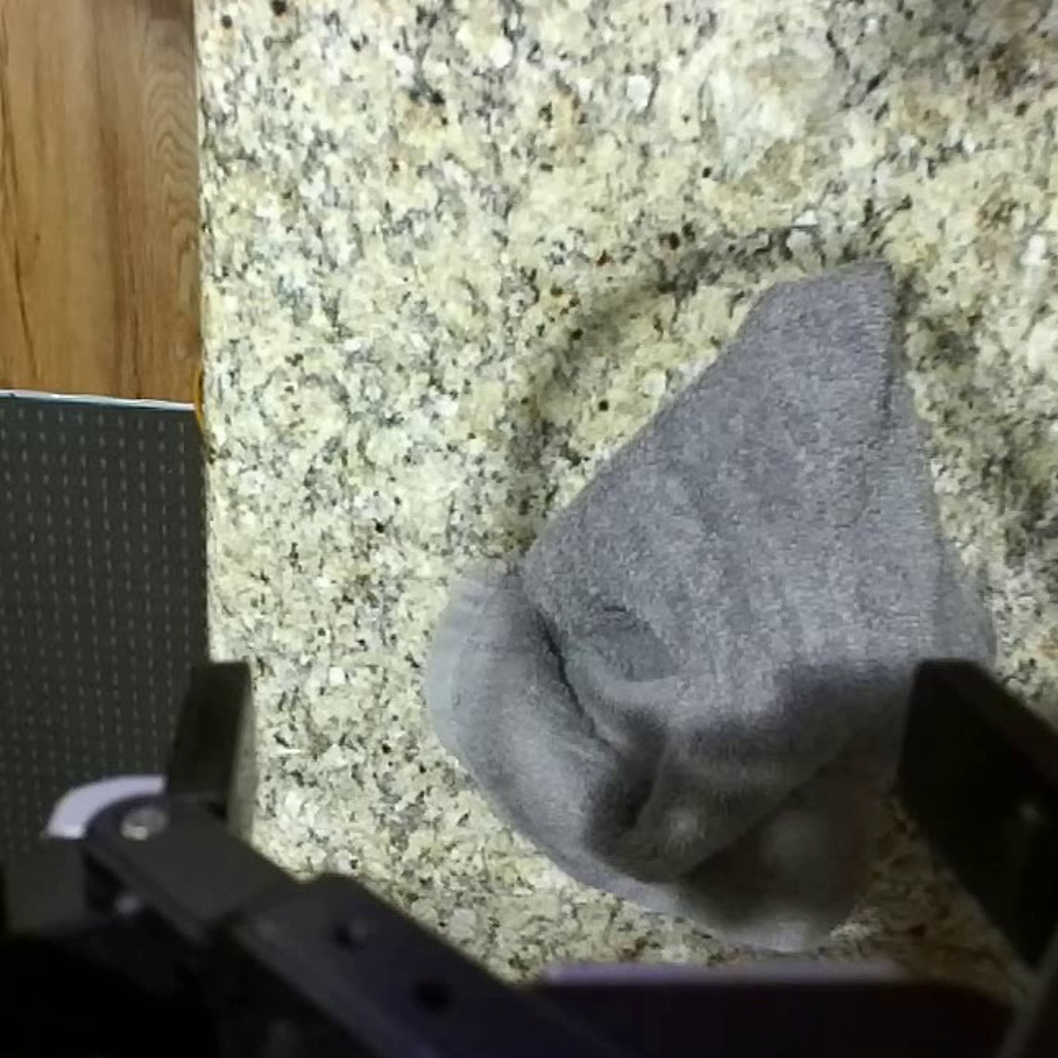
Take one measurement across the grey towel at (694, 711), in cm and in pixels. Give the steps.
True size ≈ 18.8 cm
Opposite edges: (546, 853), (933, 485)
Apparent size = √((933 - 546)² + (853 - 485)²) = 534 px
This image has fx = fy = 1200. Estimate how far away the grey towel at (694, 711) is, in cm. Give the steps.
Distance = focal length × true size / apparent size = 1200 × 18.8 / 534 = 42.2 cm
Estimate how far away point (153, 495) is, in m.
1.55
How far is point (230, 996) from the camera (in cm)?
9.4
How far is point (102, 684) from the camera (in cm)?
169.4
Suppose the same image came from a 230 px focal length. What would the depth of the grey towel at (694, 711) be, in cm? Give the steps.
Distance = focal length × true size / apparent size = 230 × 18.8 / 534 = 8.1 cm
